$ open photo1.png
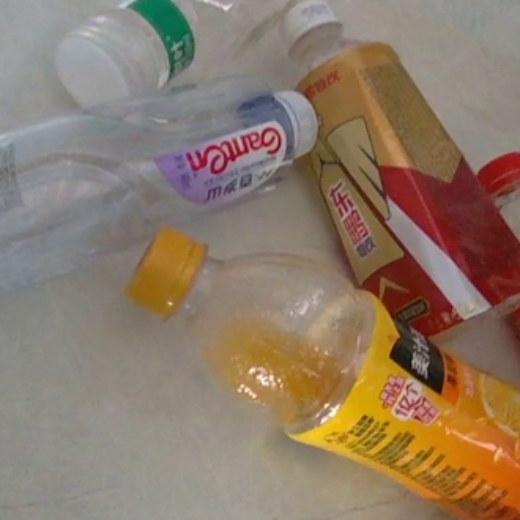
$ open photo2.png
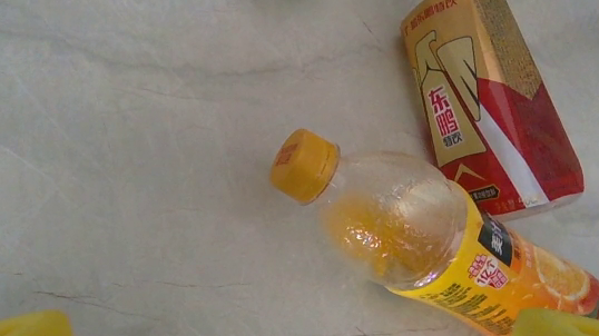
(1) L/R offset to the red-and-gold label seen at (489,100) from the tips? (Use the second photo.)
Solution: 11.1 cm right
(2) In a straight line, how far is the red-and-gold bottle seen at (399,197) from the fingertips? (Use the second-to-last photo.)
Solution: 19.1 cm
